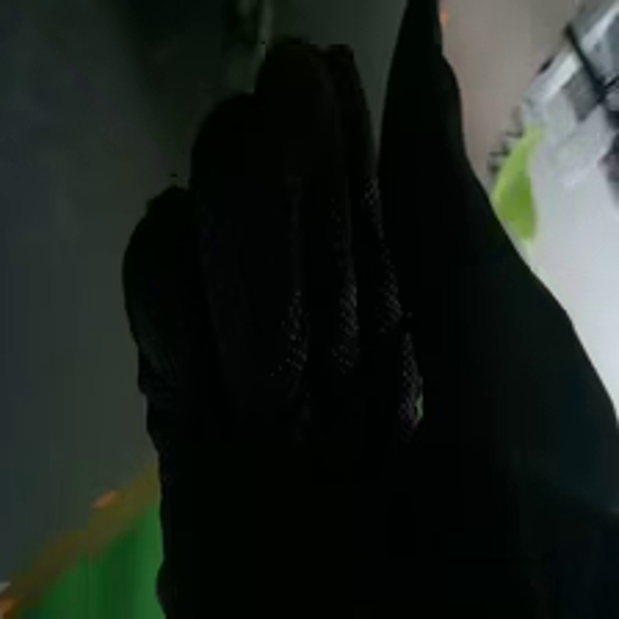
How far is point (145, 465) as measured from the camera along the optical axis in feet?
1.041

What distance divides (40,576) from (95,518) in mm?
78

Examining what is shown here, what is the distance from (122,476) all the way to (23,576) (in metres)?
0.115

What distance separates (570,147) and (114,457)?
2.433m

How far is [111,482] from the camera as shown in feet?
0.965

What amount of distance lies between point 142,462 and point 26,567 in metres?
0.119

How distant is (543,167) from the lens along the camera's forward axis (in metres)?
2.563

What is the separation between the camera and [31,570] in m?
0.311

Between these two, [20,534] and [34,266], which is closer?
[34,266]

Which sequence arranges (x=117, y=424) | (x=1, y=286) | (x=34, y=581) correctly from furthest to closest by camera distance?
(x=34, y=581)
(x=117, y=424)
(x=1, y=286)

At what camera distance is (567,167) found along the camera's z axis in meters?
1.869

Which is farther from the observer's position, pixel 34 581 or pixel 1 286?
pixel 34 581

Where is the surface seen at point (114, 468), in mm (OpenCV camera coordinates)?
(-178, 82, 279)

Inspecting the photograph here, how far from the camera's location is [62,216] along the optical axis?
0.121m

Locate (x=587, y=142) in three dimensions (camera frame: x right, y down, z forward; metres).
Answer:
(1.620, -0.549, 1.827)

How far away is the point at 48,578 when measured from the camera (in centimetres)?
35.3

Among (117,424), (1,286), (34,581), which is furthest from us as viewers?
(34,581)

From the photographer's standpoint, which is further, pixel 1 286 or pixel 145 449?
pixel 145 449

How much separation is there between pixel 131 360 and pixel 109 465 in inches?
4.25

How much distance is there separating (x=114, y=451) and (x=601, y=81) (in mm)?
1128

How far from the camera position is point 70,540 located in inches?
12.70

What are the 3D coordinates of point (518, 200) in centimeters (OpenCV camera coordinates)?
(166.3, -48.8, 250.7)

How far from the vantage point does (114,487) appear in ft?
1.001
